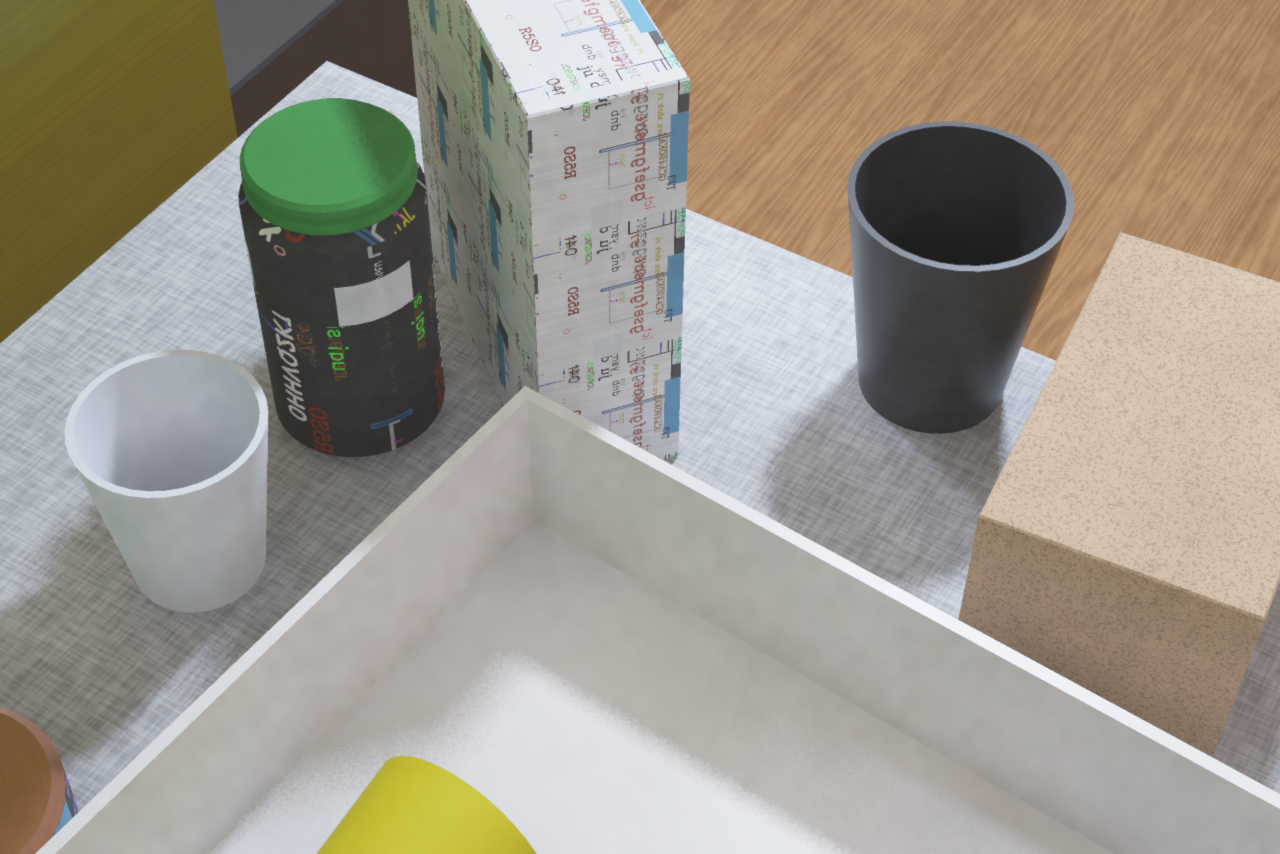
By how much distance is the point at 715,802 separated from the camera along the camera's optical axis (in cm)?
74.8

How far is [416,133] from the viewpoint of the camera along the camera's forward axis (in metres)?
1.003

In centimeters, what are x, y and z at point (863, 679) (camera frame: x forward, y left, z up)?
(76.3, -8.2, -9.3)

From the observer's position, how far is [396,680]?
783mm

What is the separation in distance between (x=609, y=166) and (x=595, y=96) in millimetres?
31

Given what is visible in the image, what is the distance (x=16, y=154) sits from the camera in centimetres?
99.2

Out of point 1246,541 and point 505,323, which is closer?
point 1246,541

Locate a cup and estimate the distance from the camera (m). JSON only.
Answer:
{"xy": [943, 313], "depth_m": 0.808}

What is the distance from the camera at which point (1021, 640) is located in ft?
2.487

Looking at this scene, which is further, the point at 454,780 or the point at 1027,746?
the point at 1027,746

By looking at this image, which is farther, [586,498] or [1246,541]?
[586,498]

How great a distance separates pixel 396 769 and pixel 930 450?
294 millimetres

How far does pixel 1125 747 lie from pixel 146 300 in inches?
18.72

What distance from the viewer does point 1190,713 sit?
0.743m

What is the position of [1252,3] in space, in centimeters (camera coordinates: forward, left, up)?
(261.5, -77.2, 53.4)

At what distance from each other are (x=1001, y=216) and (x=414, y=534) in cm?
28.5

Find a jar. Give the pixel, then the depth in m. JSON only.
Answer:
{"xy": [343, 275], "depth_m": 0.779}

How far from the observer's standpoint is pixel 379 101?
1.019 m

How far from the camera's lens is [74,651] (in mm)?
795
